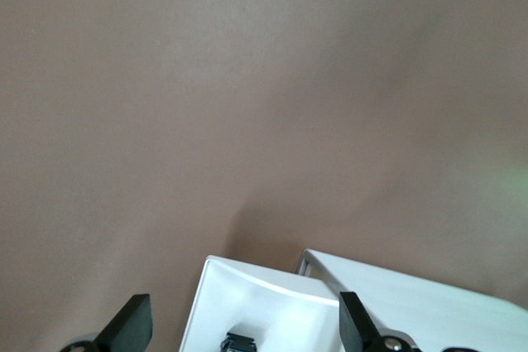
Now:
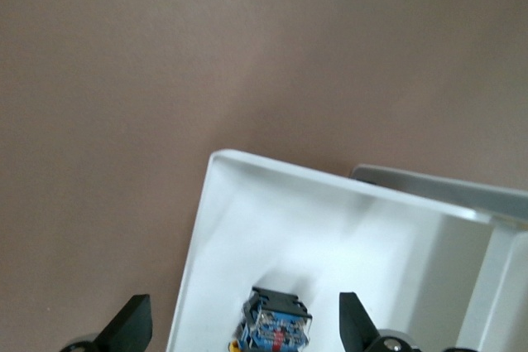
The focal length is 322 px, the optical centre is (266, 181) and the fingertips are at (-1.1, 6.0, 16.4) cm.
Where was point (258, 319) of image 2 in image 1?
out of view
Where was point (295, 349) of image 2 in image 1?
out of view
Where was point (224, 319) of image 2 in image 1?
[209, 351]
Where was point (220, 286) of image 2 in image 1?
[208, 331]
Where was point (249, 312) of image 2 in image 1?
[223, 348]
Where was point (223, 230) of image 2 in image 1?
[212, 300]
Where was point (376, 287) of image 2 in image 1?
[303, 337]
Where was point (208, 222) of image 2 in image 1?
[204, 295]
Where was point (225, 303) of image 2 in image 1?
[210, 341]
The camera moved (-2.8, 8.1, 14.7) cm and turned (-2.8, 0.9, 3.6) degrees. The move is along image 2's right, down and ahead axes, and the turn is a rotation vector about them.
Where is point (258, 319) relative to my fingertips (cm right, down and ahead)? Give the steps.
In image 1: out of view, so can't triangulate
Depth by eye ~ 17.8 cm
Right of the camera = (x - centre x) * depth / focal length = (258 - 266) * 17.8 / 322 = -0.4 cm
Down from the camera = (y - centre y) * depth / focal length = (319 - 181) * 17.8 / 322 = 7.6 cm
Offset = (right, down, depth) - fingertips = (-0.4, 7.6, 17.8) - (-1.1, 6.0, 16.4) = (0.7, 1.6, 1.4) cm
If I closed now, would that point be between the fingertips? no
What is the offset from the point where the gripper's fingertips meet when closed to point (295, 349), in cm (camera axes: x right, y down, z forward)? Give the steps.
In image 1: out of view, so can't triangulate
Depth by eye ~ 18.4 cm
Right of the camera = (x - centre x) * depth / focal length = (295 - 266) * 18.4 / 322 = 1.7 cm
Down from the camera = (y - centre y) * depth / focal length = (349 - 181) * 18.4 / 322 = 9.6 cm
Offset = (right, down, depth) - fingertips = (1.7, 9.6, 18.4) - (-1.1, 6.0, 16.4) = (2.8, 3.6, 2.0) cm
If I closed now, would that point be between the fingertips? no
